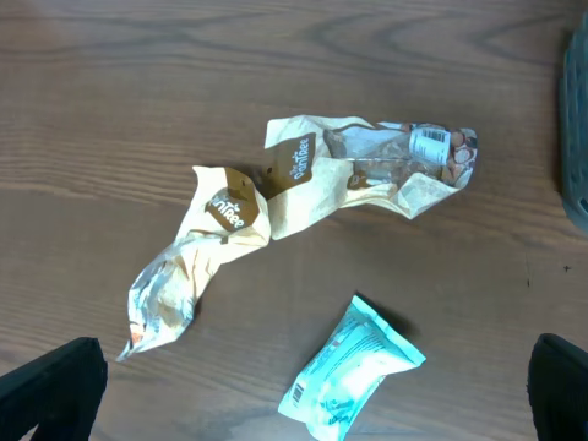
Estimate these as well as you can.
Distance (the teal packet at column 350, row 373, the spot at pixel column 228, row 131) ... 30.3 cm
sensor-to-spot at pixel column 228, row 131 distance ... 47.8 cm
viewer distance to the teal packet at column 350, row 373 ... 33.8 cm
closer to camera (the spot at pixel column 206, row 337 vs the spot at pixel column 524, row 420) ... the spot at pixel column 524, row 420
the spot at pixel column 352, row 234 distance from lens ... 41.4 cm
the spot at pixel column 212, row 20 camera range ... 54.2 cm
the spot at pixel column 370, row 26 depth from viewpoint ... 49.7 cm
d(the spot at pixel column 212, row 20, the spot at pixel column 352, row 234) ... 35.9 cm
